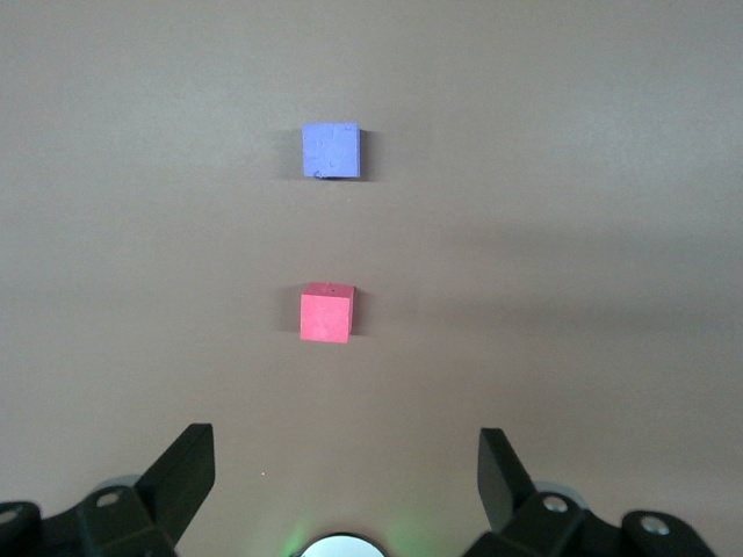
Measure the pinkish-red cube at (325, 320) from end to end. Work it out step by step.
Physical span ≈ 7.6 cm
Edge pixels: (324, 341), (328, 284)
Span in pixels = √((328 - 324)² + (341 - 284)²) = 57 px
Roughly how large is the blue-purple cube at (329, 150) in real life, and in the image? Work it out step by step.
Physical span ≈ 6.3 cm
Edge pixels: (303, 150), (359, 150)
Span in pixels = 359 - 303 = 56 px
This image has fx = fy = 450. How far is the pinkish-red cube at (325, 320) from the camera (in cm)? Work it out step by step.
Distance = focal length × physical span / span in pixels = 450 × 7.6 / 57 = 60.0 cm
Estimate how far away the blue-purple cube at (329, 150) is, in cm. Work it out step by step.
Distance = focal length × physical span / span in pixels = 450 × 6.3 / 56 = 50.6 cm
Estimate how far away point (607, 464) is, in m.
0.66
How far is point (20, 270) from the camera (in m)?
0.62
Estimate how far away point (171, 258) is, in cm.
60.6
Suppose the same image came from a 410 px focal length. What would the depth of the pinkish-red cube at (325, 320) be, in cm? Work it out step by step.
Distance = focal length × physical span / span in pixels = 410 × 7.6 / 57 = 54.7 cm
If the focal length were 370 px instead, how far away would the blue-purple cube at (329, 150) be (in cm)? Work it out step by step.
Distance = focal length × physical span / span in pixels = 370 × 6.3 / 56 = 41.6 cm
